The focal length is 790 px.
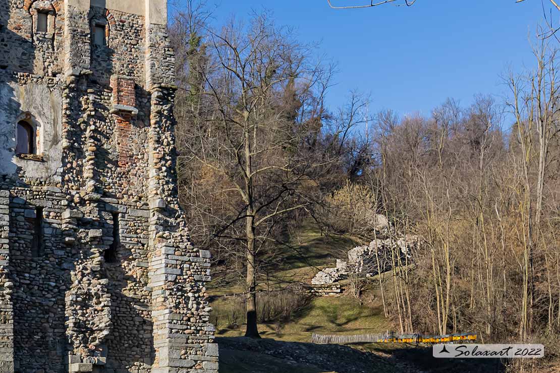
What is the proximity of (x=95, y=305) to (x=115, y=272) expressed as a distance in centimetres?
123

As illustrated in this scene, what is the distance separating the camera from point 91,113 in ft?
64.3

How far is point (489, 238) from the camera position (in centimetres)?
3775

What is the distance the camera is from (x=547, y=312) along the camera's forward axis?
1410 inches

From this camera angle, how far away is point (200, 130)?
1709 inches

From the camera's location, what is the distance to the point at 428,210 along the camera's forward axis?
41156mm

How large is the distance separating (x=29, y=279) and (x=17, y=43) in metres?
5.66

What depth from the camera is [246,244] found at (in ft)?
107

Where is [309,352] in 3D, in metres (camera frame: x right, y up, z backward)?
(1.06, -6.09, -29.06)

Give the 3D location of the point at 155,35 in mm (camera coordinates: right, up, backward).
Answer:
(-3270, 3971, -20781)

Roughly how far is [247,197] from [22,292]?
15.4m

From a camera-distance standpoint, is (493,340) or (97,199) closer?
(97,199)

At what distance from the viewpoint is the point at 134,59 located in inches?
811

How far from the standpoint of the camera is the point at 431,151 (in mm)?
69750

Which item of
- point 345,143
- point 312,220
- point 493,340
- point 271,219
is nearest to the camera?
point 493,340

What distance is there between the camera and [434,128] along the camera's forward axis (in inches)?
3098

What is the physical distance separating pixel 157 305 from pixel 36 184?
407 centimetres

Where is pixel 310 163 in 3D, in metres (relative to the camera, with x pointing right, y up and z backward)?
(1.32, 1.03, -34.94)

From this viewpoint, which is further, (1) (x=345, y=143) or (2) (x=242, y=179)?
(1) (x=345, y=143)

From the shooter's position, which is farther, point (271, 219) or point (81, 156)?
point (271, 219)

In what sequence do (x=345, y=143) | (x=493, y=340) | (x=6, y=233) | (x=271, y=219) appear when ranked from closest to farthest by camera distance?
(x=6, y=233)
(x=493, y=340)
(x=271, y=219)
(x=345, y=143)

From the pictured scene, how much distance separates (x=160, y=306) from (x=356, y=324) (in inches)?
923

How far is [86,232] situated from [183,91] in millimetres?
29465
